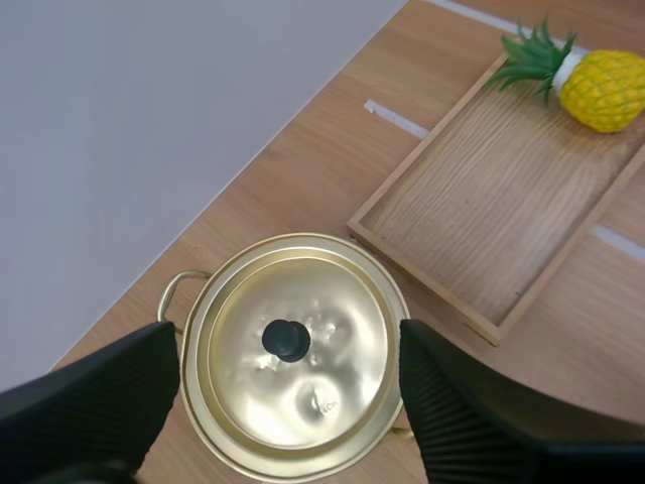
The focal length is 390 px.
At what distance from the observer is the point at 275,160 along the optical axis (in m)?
0.43

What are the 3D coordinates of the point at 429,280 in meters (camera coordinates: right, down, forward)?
(0.082, 0.033, 0.322)

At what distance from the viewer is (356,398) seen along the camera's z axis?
25.7cm

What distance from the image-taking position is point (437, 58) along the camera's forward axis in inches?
17.17

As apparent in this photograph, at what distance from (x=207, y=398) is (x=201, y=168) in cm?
22.3

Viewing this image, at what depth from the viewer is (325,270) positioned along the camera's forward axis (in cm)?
29.7

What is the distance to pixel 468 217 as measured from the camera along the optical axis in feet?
1.15

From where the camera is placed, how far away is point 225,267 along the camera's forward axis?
0.31 meters

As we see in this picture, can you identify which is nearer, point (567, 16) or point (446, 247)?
point (446, 247)

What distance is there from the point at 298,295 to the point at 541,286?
0.19 metres

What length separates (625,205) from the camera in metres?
0.33

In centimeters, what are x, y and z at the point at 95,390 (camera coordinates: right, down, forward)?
(-4.8, 3.1, 8.0)

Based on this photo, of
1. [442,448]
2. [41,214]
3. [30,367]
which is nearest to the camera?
[442,448]

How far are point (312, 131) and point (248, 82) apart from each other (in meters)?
0.09

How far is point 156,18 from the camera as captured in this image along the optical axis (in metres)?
0.28

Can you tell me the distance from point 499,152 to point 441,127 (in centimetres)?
5.9

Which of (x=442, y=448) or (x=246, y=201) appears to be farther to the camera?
(x=246, y=201)

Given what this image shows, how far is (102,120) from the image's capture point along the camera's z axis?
29.1 cm

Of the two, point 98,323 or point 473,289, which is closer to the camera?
point 473,289

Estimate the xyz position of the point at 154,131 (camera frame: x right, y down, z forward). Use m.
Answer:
(-0.148, -0.092, 0.330)

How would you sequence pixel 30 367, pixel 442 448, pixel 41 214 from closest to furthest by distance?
pixel 442 448 < pixel 41 214 < pixel 30 367

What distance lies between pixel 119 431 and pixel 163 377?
21 millimetres

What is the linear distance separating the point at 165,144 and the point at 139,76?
2.60 inches
